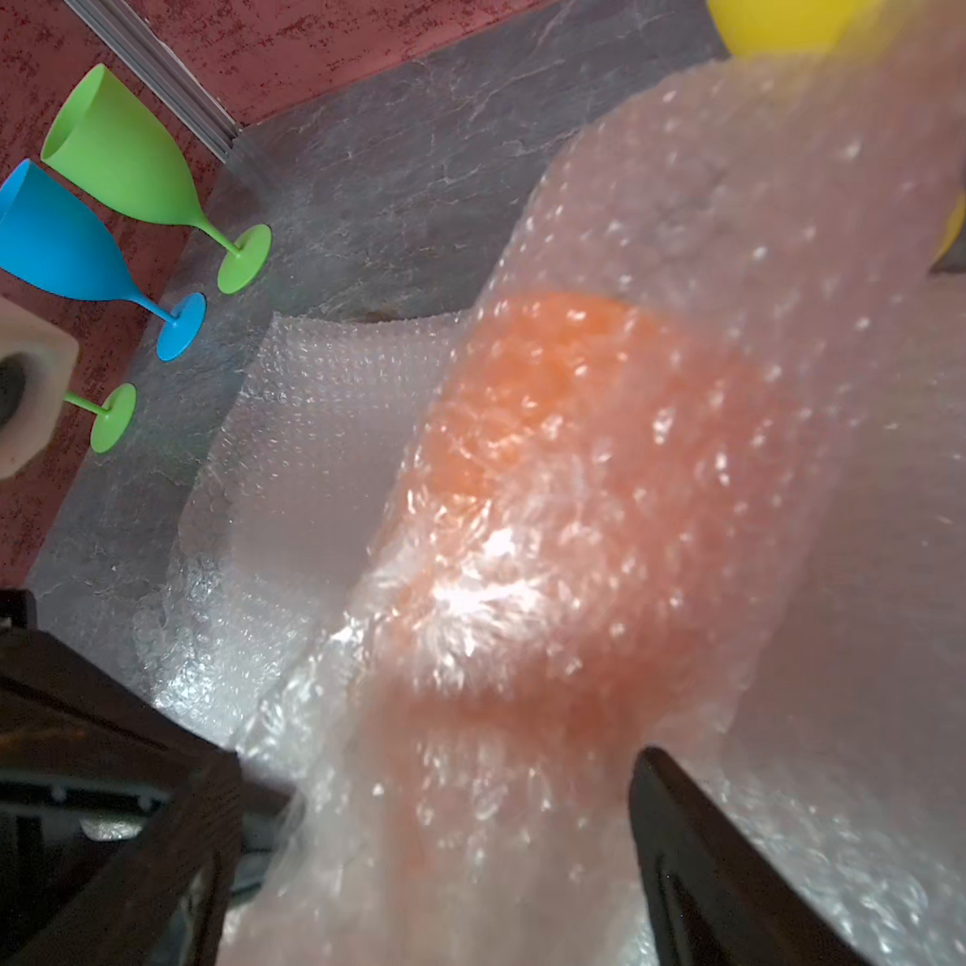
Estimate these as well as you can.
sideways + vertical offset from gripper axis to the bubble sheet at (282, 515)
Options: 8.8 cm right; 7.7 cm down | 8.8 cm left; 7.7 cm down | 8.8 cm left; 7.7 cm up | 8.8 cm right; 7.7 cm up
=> 8.8 cm left; 7.7 cm down
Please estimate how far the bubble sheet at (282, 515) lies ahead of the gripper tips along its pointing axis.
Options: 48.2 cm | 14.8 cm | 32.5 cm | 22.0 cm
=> 22.0 cm
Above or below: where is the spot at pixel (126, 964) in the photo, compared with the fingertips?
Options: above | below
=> below
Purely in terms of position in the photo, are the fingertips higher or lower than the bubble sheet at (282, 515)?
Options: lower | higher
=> lower
